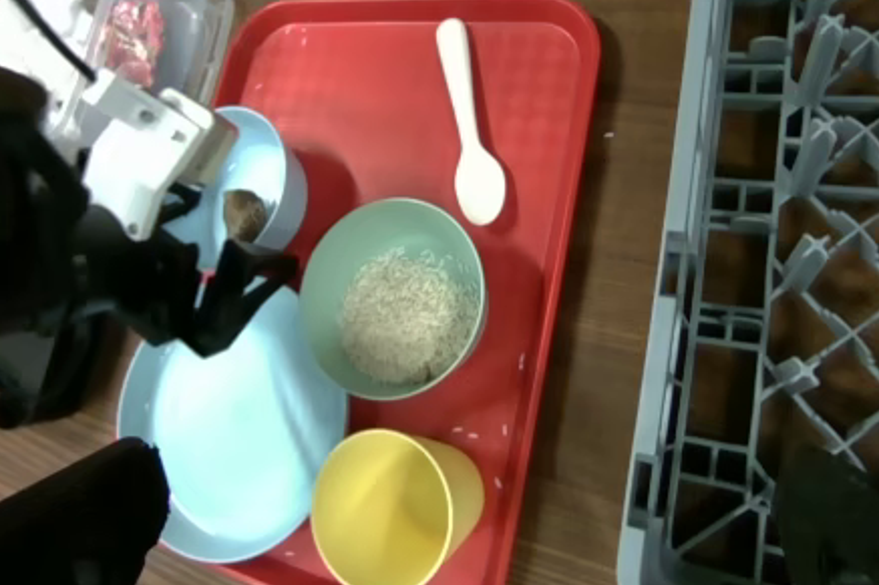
Prompt: lateral offset of the spoon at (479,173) from the gripper fingers, in meters?
Response: Right: 0.007 m.

Prompt: How much more forward travel do the fingers need to be level with the spoon, in meters?
Response: 0.329 m.

